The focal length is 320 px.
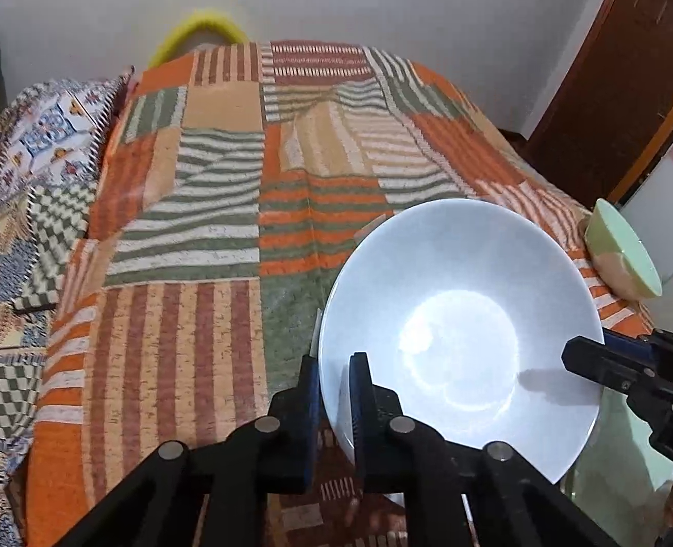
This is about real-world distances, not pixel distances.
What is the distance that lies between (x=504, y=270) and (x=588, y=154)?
2090 millimetres

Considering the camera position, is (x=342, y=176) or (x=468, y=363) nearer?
(x=468, y=363)

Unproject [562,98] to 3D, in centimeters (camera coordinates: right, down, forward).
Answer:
(151.1, -118.9, 147.3)

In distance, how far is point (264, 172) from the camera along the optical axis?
0.296 metres

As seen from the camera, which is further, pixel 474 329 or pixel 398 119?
pixel 398 119

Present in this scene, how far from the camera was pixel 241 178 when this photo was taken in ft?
0.958

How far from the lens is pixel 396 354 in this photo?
156 mm

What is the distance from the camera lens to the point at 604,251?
25.0cm

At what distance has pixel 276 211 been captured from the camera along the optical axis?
0.820 ft

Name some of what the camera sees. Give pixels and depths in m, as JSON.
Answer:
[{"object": "white bowl", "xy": [460, 331], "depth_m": 0.163}]

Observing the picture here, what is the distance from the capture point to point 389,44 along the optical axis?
1.165 metres

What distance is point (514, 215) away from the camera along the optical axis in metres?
0.144

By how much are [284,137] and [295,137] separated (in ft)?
0.077

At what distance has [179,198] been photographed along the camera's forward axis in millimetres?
262

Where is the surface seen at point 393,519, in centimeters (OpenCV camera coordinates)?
(3.1, 13.1, 13.0)

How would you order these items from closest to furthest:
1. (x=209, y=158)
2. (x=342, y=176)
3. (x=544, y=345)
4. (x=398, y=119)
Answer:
1. (x=544, y=345)
2. (x=342, y=176)
3. (x=209, y=158)
4. (x=398, y=119)

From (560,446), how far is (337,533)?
11.9cm

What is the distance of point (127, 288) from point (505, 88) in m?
2.184
